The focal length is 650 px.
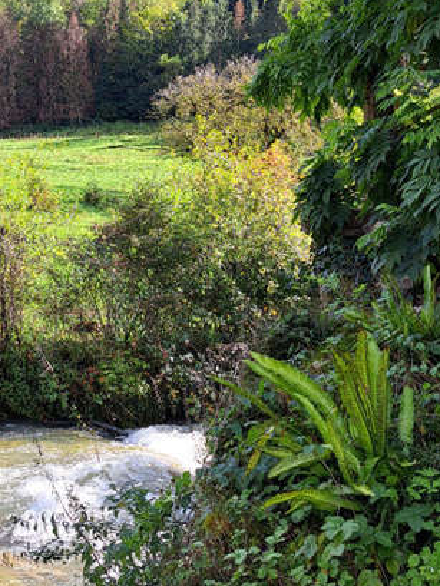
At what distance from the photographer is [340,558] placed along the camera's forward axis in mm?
2698

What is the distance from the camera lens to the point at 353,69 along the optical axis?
14.5 ft

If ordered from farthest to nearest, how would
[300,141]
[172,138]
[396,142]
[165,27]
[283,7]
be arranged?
[165,27]
[172,138]
[300,141]
[283,7]
[396,142]

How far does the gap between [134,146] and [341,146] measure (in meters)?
32.3

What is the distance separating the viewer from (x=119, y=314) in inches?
428

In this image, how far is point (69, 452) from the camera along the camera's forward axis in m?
9.15

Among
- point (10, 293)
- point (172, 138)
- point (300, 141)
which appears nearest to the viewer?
point (10, 293)

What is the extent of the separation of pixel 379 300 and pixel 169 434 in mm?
5686

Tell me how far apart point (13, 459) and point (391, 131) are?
22.8 ft

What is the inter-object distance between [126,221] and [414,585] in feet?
31.8

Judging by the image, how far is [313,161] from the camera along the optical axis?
16.8 ft

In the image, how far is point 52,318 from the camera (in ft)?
36.2

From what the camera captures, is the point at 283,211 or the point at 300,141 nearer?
the point at 283,211

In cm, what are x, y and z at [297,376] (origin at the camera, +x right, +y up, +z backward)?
(36, -39, -322)

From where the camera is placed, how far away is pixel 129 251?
36.8 ft

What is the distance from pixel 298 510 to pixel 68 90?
156 ft

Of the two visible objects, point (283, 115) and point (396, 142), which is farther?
point (283, 115)

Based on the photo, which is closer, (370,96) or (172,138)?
(370,96)

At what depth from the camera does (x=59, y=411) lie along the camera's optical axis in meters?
10.7

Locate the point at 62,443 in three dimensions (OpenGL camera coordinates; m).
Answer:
(-2.29, -2.15, -9.57)

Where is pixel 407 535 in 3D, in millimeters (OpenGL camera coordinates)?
(692, -891, -2617)

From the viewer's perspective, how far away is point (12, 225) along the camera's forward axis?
11392 millimetres

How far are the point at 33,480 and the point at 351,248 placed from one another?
498cm
